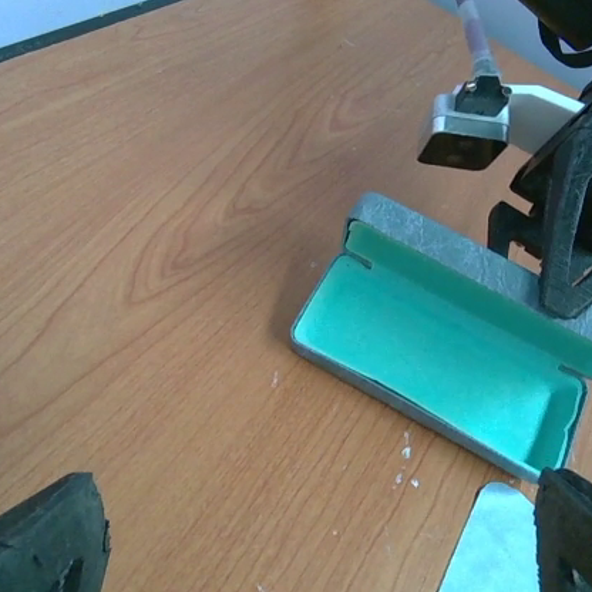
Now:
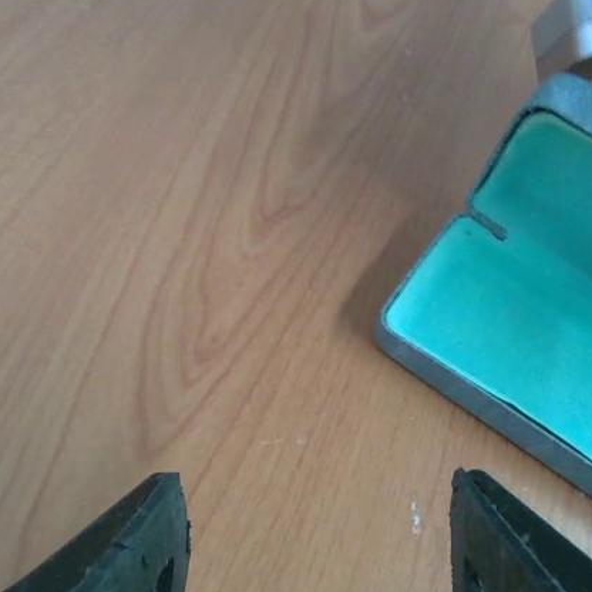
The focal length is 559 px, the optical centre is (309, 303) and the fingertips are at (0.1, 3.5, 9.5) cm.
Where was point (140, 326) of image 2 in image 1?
[145, 240]
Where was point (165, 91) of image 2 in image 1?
[195, 129]
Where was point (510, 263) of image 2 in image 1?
[377, 281]
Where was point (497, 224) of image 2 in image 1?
[365, 259]
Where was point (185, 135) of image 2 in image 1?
[200, 155]
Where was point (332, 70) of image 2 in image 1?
[301, 145]
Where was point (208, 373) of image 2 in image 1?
[177, 274]
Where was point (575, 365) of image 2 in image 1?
[425, 345]
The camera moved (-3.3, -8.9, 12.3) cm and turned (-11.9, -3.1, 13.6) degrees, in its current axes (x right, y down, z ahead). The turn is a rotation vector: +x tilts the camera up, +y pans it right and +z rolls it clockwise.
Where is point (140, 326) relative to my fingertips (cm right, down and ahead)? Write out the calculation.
Same point in image 1: (145, 240)
Lens distortion: small
With the camera's turn undone = (145, 240) rotated by (11.9, 3.1, -13.6) degrees = (147, 160)
Parallax in y = 160 - 326 = -166 px
Pixels from centre = 160 - 303 = -143 px
Depth = (focal length * move down - pixels from centre * move ahead) / parallax = (559 * (-8.9) - (-143) * 12.3) / (-166) = (-4975.1 - (-1758.9)) / (-166) = -3216.2 / (-166) = 19.4 cm
Right of the camera = (x - centre x) * depth / focal length = (140 - 309) * 19.4 / 559 = -5.9 cm
Down from the camera = (y - centre y) * depth / focal length = (326 - 303) * 19.4 / 559 = 0.8 cm
Offset = (right, down, depth) - fingertips = (-5.9, 0.8, 19.4) - (0.1, 3.5, 9.5) = (-6.0, -2.7, 9.9) cm
Between the fingers? no
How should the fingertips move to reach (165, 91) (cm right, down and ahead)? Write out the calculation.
Same point in image 1: (195, 129)
Lens distortion: small
With the camera's turn undone = (195, 129) rotated by (11.9, 3.1, -13.6) degrees = (163, 27)
Parallax in y = 27 - 91 = -64 px
Pixels from centre = 27 - 303 = -276 px
Depth = (focal length * move down - pixels from centre * move ahead) / parallax = (559 * (-8.9) - (-276) * 12.3) / (-64) = (-4975.1 - (-3394.8)) / (-64) = -1580.3 / (-64) = 24.7 cm
Right of the camera = (x - centre x) * depth / focal length = (165 - 309) * 24.7 / 559 = -6.4 cm
Down from the camera = (y - centre y) * depth / focal length = (91 - 303) * 24.7 / 559 = -9.4 cm
Offset = (right, down, depth) - fingertips = (-6.4, -9.4, 24.7) - (0.1, 3.5, 9.5) = (-6.5, -12.9, 15.2) cm
Between the fingers? no
